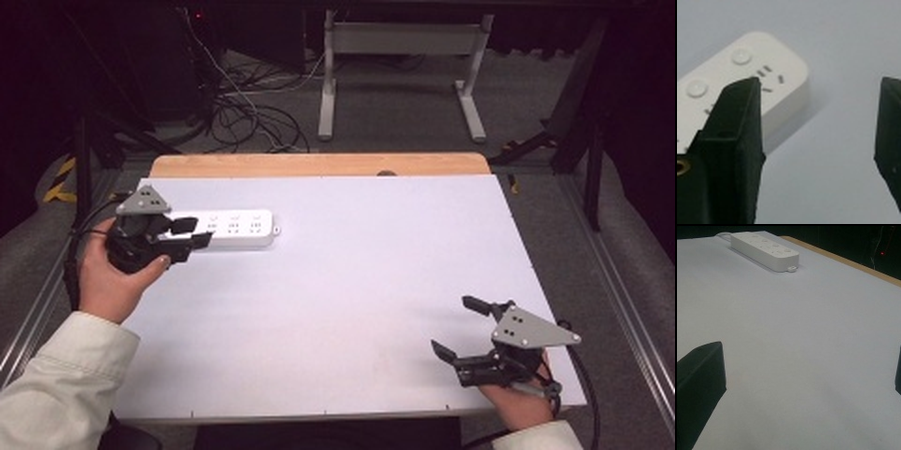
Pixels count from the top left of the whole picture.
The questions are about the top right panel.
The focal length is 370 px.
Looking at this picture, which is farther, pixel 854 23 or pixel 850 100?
pixel 854 23

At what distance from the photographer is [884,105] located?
10.4cm

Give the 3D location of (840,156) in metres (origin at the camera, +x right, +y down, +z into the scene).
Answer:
(0.037, 0.032, 0.268)

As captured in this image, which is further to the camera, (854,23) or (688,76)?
(854,23)

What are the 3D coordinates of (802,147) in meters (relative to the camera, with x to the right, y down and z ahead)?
(0.010, 0.027, 0.273)

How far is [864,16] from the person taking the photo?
345 millimetres

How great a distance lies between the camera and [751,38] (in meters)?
0.293

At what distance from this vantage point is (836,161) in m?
0.266

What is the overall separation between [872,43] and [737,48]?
0.120m

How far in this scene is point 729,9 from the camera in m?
0.358

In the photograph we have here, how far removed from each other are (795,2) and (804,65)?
110 millimetres

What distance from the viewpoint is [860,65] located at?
0.313 meters

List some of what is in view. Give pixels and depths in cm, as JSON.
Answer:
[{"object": "strip", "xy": [681, 128], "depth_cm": 25.2}]

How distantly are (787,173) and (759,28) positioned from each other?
14.7cm

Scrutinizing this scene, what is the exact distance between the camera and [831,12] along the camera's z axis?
350 mm

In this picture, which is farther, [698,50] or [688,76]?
[698,50]

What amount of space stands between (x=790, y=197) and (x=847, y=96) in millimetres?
95

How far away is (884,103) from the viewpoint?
4.08 inches
